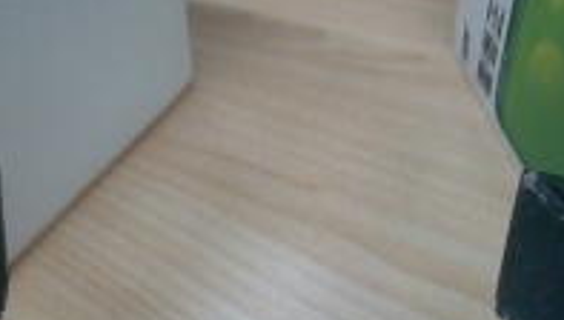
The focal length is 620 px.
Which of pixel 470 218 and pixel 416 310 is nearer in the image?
pixel 416 310

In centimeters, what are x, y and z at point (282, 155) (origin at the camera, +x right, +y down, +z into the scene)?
(-0.1, -0.2, 24.5)

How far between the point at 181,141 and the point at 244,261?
0.225ft

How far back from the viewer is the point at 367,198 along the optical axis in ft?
0.742

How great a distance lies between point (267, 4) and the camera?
0.334 m

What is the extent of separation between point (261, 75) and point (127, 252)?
0.112 metres

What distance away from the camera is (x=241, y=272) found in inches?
7.98

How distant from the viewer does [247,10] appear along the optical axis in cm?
33.1

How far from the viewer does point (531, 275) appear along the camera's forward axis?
0.300 ft

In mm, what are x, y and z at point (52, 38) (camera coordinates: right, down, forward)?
(-71, -38, 186)

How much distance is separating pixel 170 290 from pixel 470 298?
0.092 meters

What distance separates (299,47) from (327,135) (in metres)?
0.067

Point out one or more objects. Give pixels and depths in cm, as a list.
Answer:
- tub (18,18): 17.0 cm

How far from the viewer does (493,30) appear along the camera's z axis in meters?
0.239

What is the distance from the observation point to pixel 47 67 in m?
0.188

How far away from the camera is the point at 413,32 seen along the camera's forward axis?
0.305m

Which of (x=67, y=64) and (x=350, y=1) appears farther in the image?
(x=350, y=1)

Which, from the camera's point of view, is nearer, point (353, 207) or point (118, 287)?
point (118, 287)
